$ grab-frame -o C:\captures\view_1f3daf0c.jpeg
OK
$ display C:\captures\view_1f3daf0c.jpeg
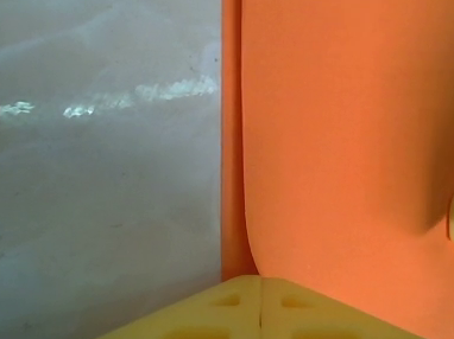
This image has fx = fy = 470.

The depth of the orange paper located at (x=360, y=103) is 10.9 centimetres.
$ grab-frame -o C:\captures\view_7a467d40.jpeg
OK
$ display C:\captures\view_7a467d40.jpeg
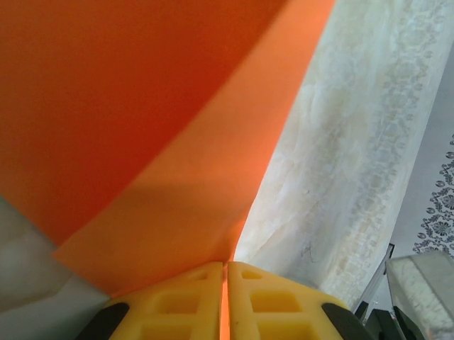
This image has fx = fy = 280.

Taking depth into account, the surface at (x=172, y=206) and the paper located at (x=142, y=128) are 2.2 centimetres apart.
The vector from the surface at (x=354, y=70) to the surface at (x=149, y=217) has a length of 13.1 centimetres.
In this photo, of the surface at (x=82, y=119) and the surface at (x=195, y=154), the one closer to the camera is the surface at (x=82, y=119).
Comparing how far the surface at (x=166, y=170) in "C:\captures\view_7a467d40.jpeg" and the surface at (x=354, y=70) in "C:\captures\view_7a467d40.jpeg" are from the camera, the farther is the surface at (x=354, y=70) in "C:\captures\view_7a467d40.jpeg".
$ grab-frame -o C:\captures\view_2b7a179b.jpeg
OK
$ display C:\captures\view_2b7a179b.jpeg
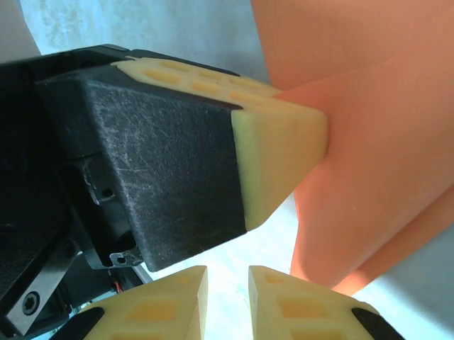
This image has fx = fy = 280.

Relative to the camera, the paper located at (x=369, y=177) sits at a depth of 8.5 centimetres.
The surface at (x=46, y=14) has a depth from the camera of 33.5 centimetres.
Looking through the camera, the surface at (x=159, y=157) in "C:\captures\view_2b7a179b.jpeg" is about 6.2 centimetres away.
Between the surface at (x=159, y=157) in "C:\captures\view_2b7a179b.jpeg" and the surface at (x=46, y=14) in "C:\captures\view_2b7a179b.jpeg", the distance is 38.9 centimetres.
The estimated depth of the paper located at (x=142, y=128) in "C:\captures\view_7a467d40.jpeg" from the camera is 5.8 centimetres.
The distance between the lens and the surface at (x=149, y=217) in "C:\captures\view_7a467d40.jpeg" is 6.5 centimetres.
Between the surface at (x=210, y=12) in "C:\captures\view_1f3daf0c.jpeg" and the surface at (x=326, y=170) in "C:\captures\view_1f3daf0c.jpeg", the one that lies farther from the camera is the surface at (x=326, y=170) in "C:\captures\view_1f3daf0c.jpeg".
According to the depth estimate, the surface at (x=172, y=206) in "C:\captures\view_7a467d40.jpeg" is 7.0 centimetres from the camera.
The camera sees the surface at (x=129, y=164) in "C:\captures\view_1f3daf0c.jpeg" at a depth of 7.9 centimetres.
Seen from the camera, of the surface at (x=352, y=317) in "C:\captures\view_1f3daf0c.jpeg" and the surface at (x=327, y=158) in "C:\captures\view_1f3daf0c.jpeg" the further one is the surface at (x=327, y=158) in "C:\captures\view_1f3daf0c.jpeg".
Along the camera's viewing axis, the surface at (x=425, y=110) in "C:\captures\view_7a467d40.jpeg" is 39.8 centimetres out.
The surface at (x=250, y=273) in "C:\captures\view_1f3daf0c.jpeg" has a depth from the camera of 9.7 centimetres.
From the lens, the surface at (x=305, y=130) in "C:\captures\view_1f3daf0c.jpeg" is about 10.0 centimetres away.
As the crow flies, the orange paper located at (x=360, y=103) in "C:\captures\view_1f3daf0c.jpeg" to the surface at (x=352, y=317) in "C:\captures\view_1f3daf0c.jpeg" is 5.3 centimetres.
